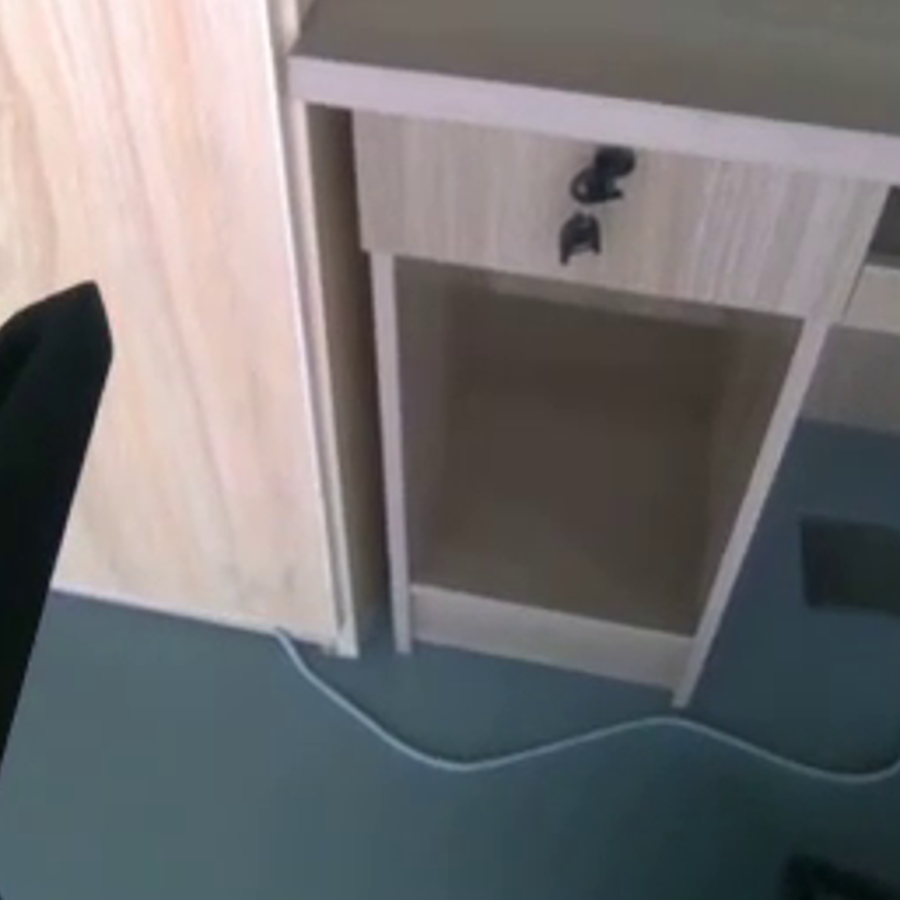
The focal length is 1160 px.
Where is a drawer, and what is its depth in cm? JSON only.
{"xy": [723, 232], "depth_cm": 64.5}
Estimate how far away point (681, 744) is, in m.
1.064
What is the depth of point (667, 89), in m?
0.589
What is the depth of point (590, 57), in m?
0.606
